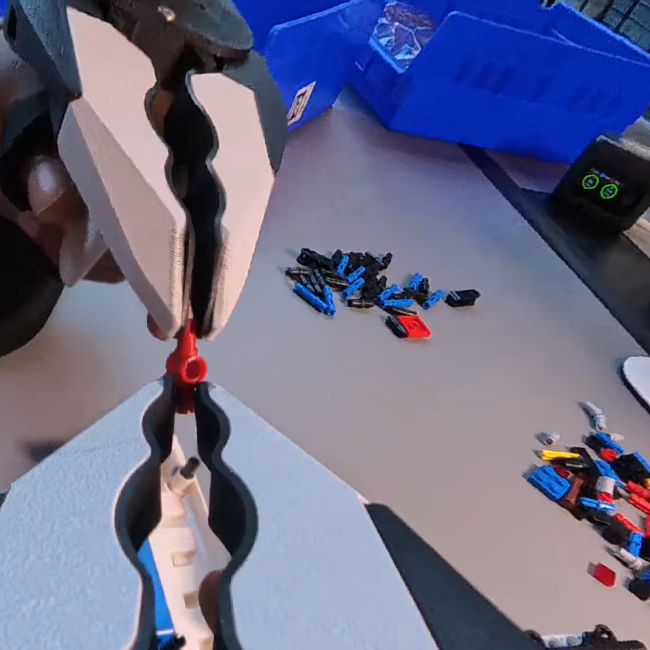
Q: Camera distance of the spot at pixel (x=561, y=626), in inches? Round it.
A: Approx. 10 inches.
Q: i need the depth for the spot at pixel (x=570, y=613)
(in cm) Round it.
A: Approx. 26 centimetres.
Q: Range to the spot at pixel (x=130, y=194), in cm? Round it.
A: Approx. 15 centimetres.
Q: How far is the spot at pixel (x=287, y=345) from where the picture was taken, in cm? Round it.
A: Approx. 33 centimetres.
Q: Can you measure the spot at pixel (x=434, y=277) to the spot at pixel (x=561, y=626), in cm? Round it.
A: Approx. 25 centimetres.
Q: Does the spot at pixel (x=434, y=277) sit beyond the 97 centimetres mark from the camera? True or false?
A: False.
